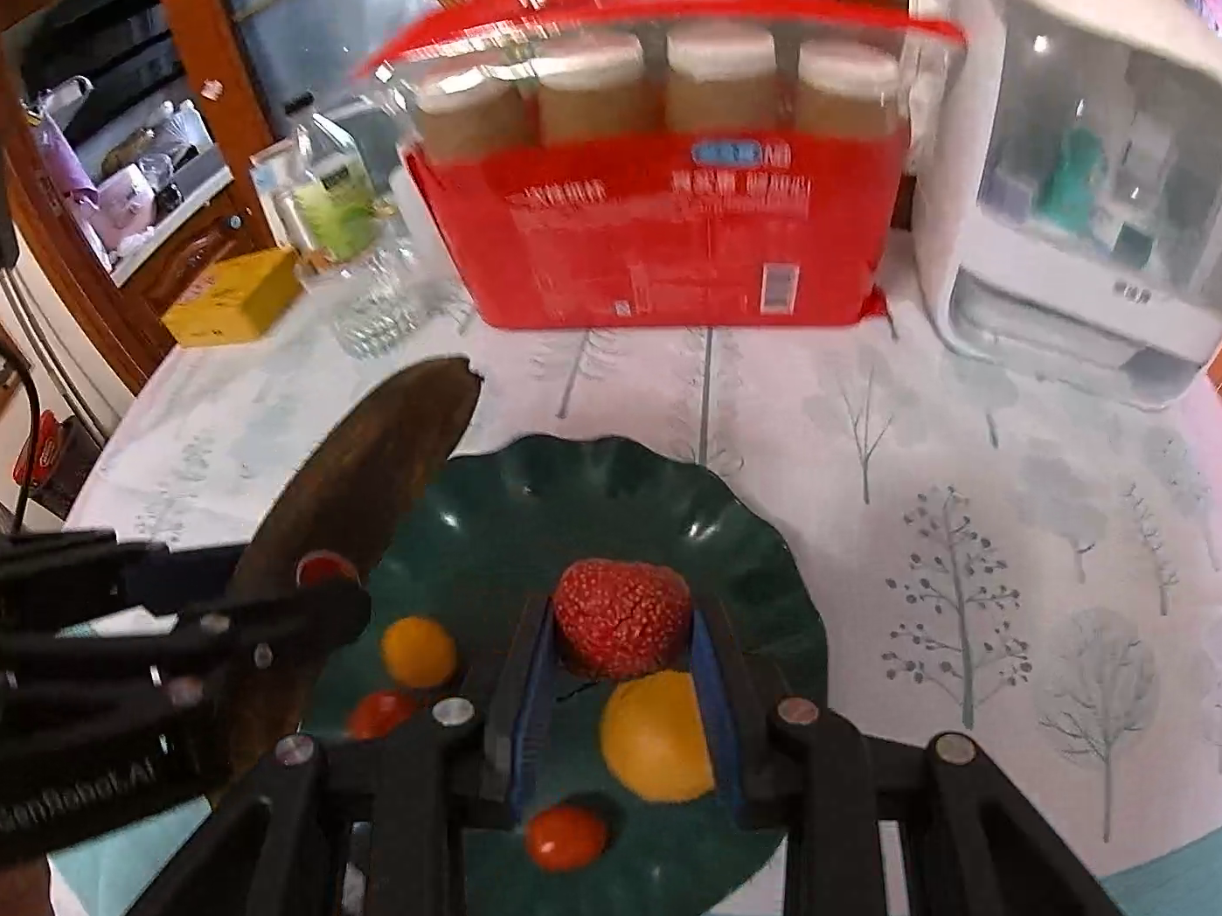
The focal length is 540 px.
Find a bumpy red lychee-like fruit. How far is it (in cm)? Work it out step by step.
Location: (621, 626)
Edge pixels: (554, 614), (689, 626)
Span in the image = √((689 − 554)² + (626 − 614)²) = 136 px
Real span ≈ 2.9 cm
Distance from the camera = focal length × real span ÷ span in the image = 540 × 2.9 ÷ 136 = 11.5 cm
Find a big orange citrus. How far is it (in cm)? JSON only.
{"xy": [661, 735], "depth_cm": 16.3}
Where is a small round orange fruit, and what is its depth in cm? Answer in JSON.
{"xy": [418, 649], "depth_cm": 20.9}
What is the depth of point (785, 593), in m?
0.216
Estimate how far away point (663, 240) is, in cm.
28.4
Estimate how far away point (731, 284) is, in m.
0.310
